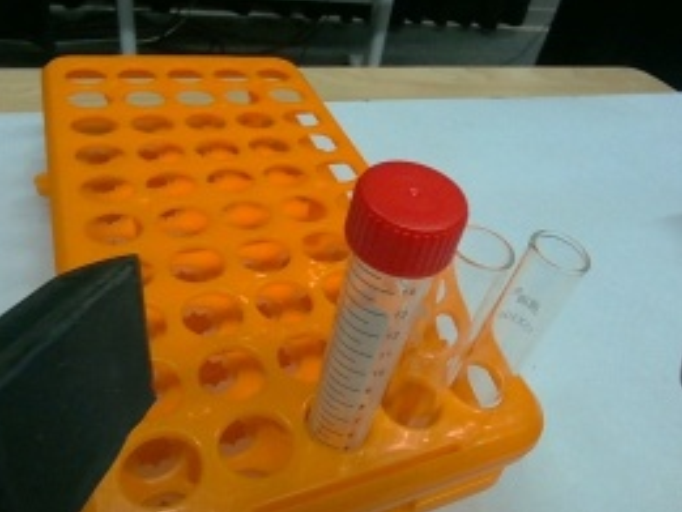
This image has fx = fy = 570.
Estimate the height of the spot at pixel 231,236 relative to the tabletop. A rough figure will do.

0.05 meters

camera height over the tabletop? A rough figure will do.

0.18 meters

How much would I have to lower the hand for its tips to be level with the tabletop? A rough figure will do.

0.10 meters

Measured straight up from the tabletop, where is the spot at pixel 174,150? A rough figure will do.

0.05 meters

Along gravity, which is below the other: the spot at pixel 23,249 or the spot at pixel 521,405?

the spot at pixel 23,249

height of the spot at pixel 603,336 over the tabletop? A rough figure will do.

0.00 meters

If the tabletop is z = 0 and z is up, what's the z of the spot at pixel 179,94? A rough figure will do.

0.05 meters

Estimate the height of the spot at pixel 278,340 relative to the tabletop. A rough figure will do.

0.05 meters

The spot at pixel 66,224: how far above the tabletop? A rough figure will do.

0.05 meters

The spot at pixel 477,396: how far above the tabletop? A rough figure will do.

0.05 meters

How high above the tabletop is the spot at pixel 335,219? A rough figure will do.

0.05 meters

